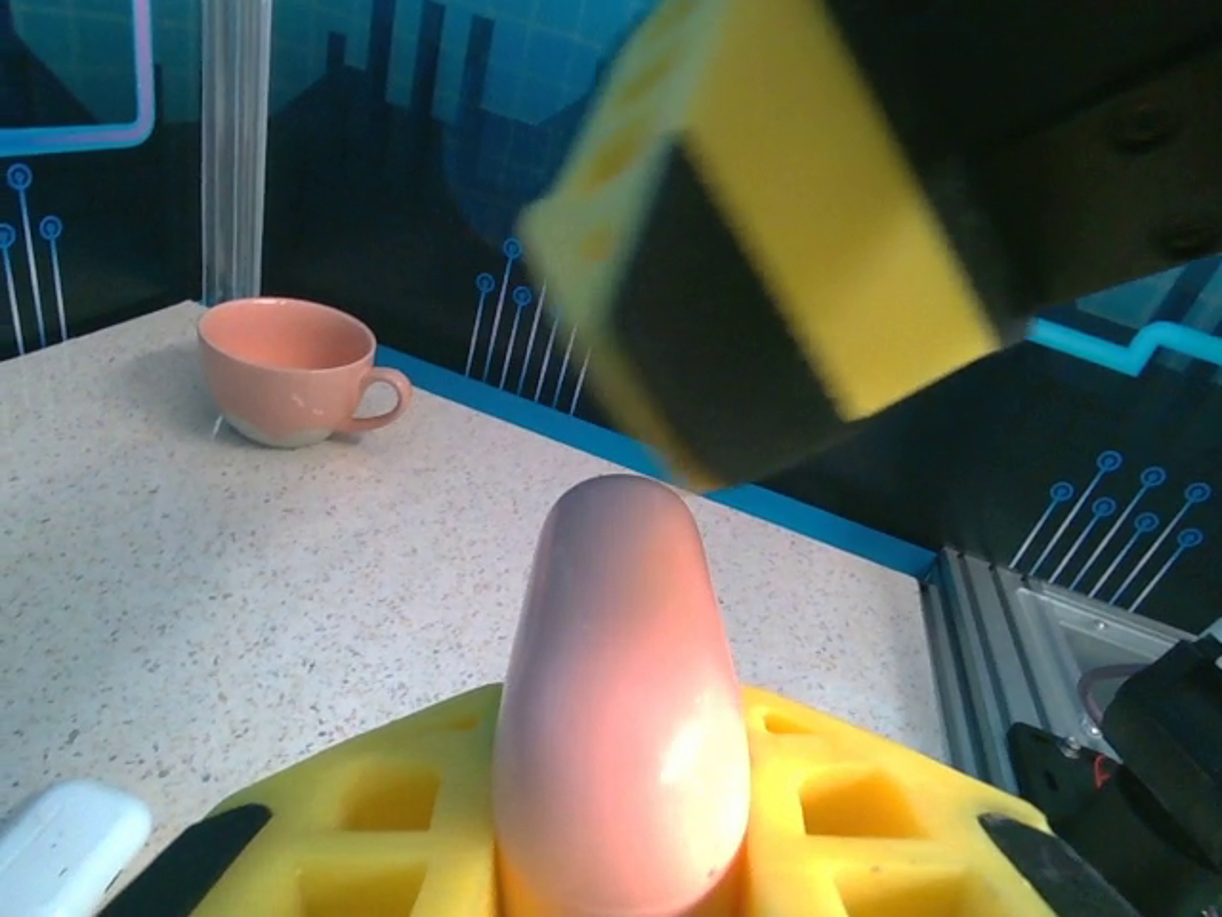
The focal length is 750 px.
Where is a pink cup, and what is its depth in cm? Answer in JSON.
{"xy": [277, 348], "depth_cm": 56.2}
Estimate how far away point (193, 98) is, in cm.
62.9
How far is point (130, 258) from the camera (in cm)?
62.6
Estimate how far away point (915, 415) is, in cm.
63.1
